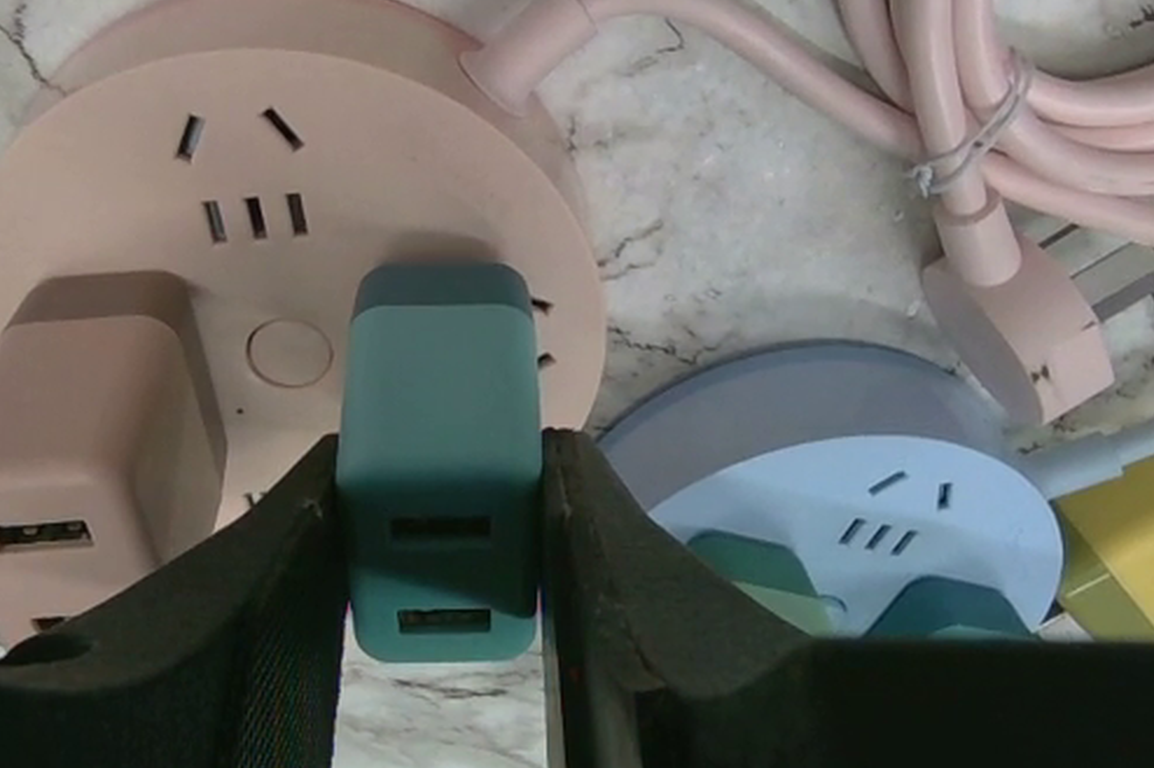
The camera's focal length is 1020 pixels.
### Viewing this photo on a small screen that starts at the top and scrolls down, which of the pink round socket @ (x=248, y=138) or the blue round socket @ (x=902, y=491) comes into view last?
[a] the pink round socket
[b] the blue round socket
[b]

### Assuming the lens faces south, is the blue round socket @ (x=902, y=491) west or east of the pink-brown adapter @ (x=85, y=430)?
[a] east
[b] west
[b]

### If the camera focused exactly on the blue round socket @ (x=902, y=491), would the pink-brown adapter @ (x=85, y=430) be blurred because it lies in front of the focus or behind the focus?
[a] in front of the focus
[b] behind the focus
[a]

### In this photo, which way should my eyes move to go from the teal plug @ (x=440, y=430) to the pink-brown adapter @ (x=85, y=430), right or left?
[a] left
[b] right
[a]

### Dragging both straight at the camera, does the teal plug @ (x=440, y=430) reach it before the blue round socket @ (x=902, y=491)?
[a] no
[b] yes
[b]

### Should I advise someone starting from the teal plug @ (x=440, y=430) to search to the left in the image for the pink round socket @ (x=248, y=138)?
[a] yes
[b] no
[a]

